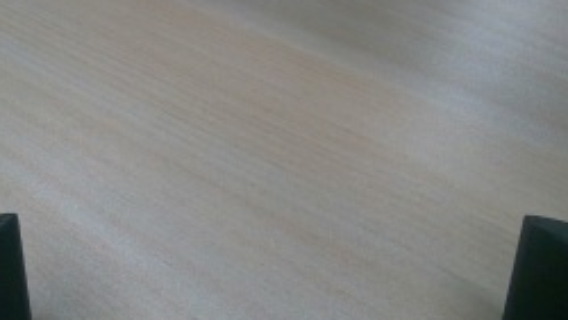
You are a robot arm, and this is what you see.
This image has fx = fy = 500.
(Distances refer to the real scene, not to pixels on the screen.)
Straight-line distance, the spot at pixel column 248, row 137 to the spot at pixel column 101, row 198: 53 millimetres.
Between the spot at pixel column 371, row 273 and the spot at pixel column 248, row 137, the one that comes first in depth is the spot at pixel column 371, row 273.
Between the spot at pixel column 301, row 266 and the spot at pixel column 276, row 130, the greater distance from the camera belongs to the spot at pixel column 276, row 130.
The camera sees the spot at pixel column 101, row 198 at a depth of 146 millimetres.
